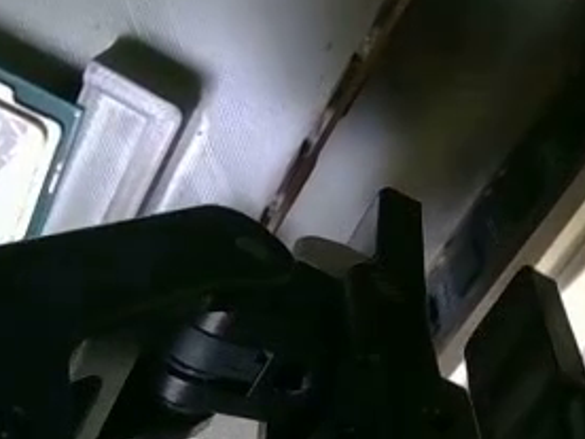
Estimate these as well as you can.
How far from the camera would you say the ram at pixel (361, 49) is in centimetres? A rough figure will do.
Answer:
15 cm
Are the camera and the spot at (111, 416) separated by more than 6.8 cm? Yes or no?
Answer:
Yes
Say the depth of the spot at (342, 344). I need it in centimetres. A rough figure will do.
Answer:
11 cm
